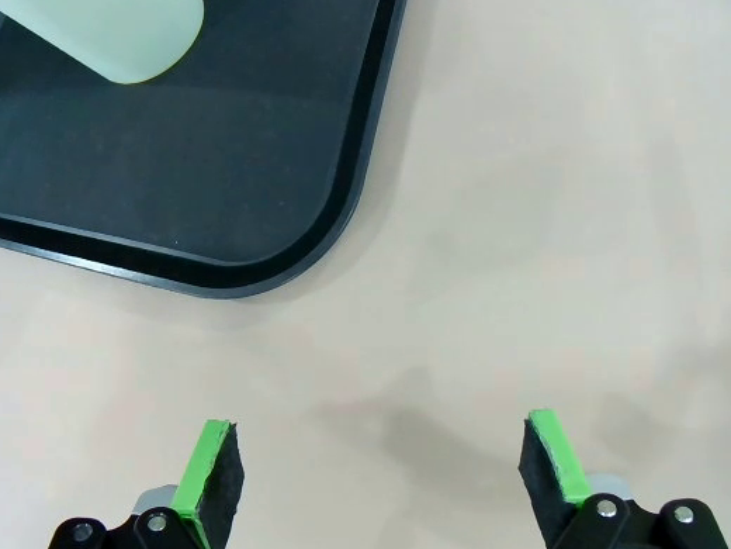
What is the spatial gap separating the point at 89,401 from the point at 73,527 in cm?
15.0

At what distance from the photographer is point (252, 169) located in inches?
8.46

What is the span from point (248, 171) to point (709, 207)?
0.215m

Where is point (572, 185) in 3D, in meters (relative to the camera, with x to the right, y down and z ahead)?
(0.090, -0.039, 0.207)

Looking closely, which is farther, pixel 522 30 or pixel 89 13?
pixel 522 30

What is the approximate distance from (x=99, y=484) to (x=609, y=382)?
24.2 centimetres

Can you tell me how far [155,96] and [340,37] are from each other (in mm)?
92

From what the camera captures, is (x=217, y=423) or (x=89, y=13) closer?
(x=217, y=423)

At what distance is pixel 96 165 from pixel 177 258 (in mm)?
67

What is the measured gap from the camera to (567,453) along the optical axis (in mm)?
107

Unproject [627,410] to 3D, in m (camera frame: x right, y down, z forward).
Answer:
(0.115, 0.059, 0.198)

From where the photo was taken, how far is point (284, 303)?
21.1cm

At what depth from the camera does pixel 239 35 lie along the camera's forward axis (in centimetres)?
22.0

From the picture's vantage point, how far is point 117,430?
211 millimetres

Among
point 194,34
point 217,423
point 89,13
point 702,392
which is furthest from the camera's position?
point 194,34

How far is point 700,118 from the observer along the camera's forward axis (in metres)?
0.206

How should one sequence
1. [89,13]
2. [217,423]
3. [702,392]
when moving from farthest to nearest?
[702,392] > [89,13] > [217,423]

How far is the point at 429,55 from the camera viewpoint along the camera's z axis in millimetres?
215

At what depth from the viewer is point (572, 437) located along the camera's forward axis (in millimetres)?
199

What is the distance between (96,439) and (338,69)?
206 mm

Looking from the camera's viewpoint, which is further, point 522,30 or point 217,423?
point 522,30

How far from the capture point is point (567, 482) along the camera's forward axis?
0.098 metres

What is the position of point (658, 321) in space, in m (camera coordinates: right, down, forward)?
(0.130, 0.020, 0.200)
